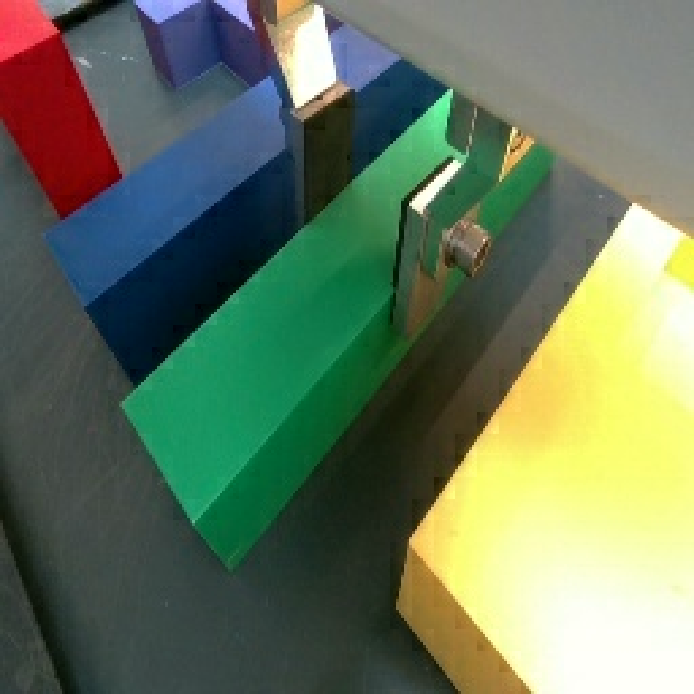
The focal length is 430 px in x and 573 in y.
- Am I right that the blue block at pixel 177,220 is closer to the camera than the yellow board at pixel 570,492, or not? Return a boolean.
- false
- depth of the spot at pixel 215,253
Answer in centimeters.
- about 16.4 cm
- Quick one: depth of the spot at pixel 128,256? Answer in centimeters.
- about 14.4 cm
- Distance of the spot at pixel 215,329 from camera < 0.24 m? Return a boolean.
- true
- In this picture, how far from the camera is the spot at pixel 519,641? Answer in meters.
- about 0.074 m
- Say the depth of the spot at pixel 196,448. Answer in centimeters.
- about 10.7 cm
